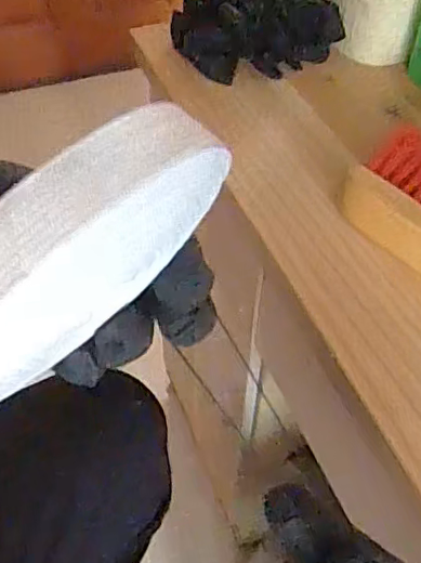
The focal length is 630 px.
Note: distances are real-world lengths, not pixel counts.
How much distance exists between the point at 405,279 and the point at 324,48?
28.2 cm

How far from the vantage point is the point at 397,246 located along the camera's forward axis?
0.41m

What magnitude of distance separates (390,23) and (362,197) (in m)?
0.22

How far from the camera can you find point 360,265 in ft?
1.40

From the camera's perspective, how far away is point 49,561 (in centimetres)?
47.1

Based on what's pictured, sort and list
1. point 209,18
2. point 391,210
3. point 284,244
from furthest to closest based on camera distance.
point 209,18, point 284,244, point 391,210

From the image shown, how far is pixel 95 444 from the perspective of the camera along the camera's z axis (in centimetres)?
51.6

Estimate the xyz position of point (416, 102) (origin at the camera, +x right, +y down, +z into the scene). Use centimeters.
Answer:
(18.1, -15.8, 55.1)

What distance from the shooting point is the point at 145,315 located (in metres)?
0.20

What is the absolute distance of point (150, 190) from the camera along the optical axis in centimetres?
13.4

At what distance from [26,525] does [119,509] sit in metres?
0.07

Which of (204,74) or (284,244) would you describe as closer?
(284,244)

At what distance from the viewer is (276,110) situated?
526mm

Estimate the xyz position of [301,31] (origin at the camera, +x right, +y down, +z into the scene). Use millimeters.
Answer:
(85, -234, 578)

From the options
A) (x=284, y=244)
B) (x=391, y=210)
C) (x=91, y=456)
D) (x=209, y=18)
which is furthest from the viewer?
(x=209, y=18)

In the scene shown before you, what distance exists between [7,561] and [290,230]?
0.30m

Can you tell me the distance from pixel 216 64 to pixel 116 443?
0.34m

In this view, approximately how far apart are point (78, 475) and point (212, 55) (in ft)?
1.23

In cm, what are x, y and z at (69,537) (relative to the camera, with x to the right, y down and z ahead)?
(-10.4, 18.6, 48.2)

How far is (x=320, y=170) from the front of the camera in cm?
47.5

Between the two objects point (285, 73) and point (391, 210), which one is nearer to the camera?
point (391, 210)

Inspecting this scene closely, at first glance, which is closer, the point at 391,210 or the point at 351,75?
the point at 391,210

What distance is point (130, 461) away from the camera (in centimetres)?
52.3
